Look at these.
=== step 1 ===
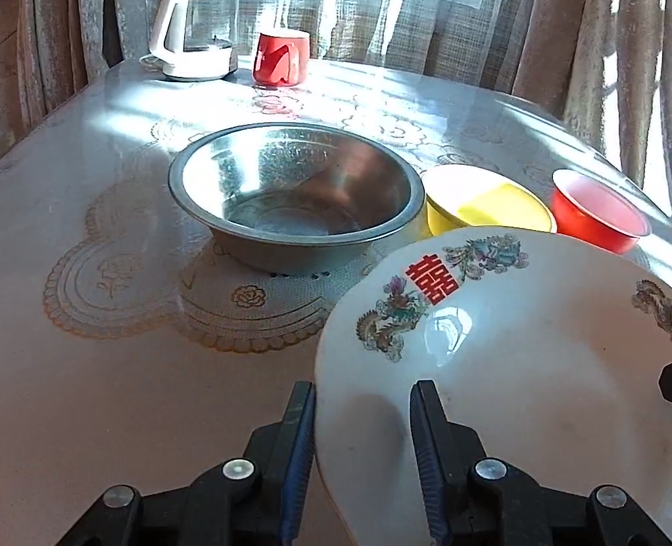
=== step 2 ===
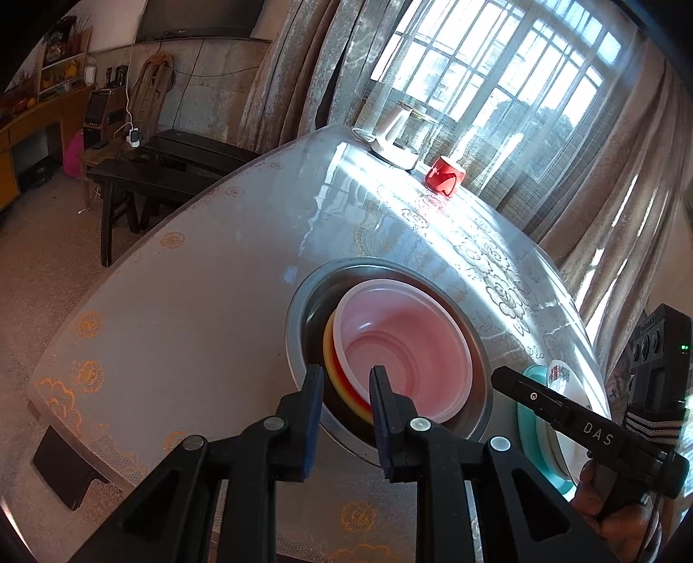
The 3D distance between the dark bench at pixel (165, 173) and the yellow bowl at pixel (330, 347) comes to 46.5 inches.
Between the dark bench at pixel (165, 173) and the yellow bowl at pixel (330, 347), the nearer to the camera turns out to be the yellow bowl.
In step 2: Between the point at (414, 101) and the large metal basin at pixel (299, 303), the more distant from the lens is the point at (414, 101).
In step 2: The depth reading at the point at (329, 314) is 7.6 inches.
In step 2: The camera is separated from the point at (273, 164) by 15.6 inches.
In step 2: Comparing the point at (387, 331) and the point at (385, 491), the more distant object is the point at (387, 331).
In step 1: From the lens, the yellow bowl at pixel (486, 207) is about 13.9 inches away.
